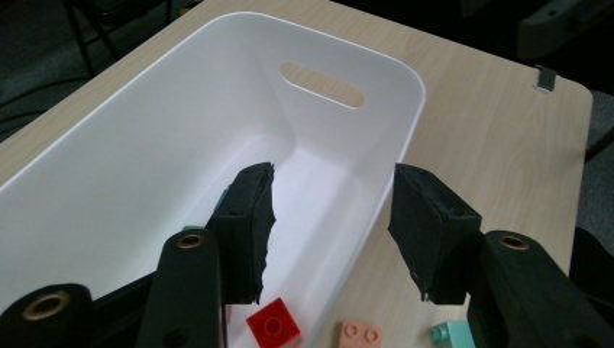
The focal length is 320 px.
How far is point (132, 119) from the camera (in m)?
0.225
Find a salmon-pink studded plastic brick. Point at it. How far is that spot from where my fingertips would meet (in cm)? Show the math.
Where the fingertips would meet: at (333, 194), depth ≈ 11.4 cm
Salmon-pink studded plastic brick: at (355, 331), depth ≈ 24.9 cm
Forward = object depth - fingertip depth = 24.9 - 11.4 = 13.5 cm
Right of the fingertips ≈ 2.9 cm
Down from the fingertips ≈ 11.8 cm
Total distance = sqrt(forward^2 + right^2 + down^2) = sqrt(13.5^2 + 2.9^2 + 11.8^2) = 18.2 cm
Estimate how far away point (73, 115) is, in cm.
39.7
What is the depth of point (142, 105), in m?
0.228
